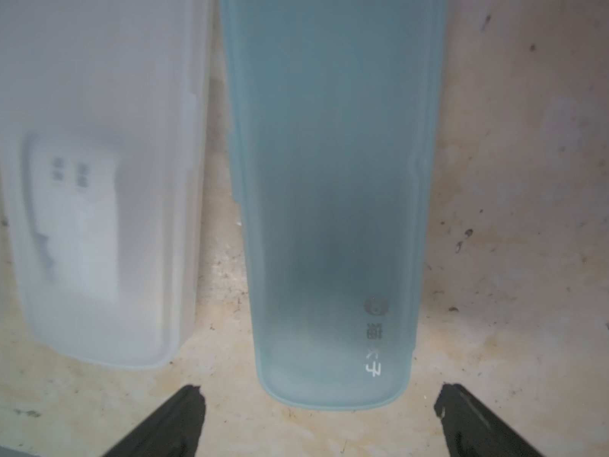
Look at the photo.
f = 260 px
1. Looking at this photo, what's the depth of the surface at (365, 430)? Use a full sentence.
The camera sees the surface at (365, 430) at a depth of 14.1 cm.
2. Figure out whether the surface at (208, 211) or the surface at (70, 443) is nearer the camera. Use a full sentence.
Depth-wise, of the surface at (70, 443) and the surface at (208, 211), the nearer is the surface at (208, 211).
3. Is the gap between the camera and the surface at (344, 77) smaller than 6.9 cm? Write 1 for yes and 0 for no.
0
